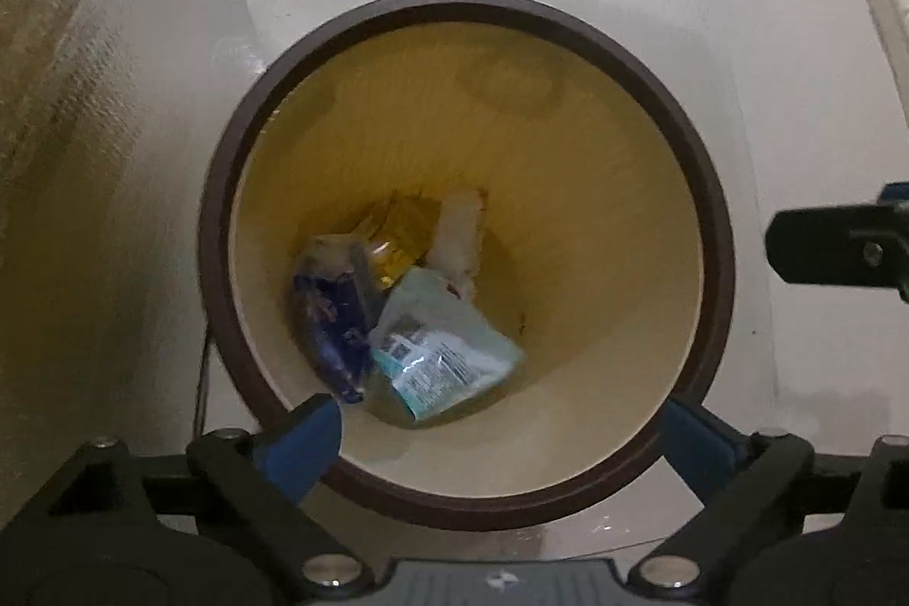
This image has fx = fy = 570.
1. Grasp planning: width of the light blue-white packet? Give it in cm. No need to be exact.
9 cm
2. Which has the larger depth value, the light blue-white packet or the trash bin at <426, 93>?
The light blue-white packet
